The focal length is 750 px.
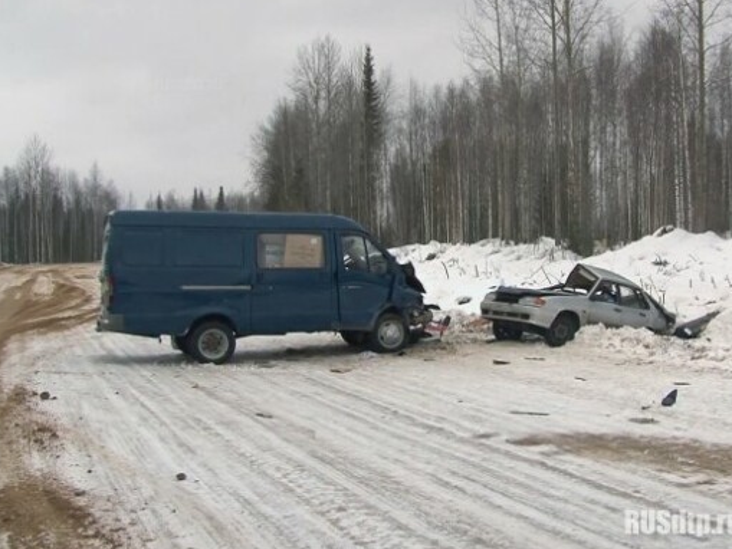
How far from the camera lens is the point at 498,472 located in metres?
6.31

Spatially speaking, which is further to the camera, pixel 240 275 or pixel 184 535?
pixel 240 275

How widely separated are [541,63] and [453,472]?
28098 mm

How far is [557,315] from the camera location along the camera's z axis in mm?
14836

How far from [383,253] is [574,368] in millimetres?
4220

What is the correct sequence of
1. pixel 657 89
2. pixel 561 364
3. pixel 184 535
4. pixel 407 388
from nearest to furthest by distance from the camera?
pixel 184 535 → pixel 407 388 → pixel 561 364 → pixel 657 89

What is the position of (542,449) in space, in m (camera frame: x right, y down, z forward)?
(1.68, 1.66, 7.04)

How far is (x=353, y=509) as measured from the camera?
5.43 metres

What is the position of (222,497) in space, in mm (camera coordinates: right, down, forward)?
(-1088, 1695, 5738)

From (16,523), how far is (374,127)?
53.7 m

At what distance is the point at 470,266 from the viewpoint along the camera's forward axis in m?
30.6

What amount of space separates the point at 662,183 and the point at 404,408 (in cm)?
3975

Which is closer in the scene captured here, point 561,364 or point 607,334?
point 561,364

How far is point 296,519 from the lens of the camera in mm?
5243

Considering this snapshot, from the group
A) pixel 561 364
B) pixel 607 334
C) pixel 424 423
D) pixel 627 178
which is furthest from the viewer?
pixel 627 178

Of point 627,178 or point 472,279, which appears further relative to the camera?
point 627,178

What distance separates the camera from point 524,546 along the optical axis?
468 cm

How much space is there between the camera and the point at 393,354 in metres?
14.3

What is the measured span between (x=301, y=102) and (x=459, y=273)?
34.9 meters

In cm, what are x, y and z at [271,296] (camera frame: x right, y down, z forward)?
(-167, 39, 1333)

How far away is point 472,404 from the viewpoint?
9243 mm

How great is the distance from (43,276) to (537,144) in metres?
29.2

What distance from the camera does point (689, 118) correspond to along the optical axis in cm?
3669
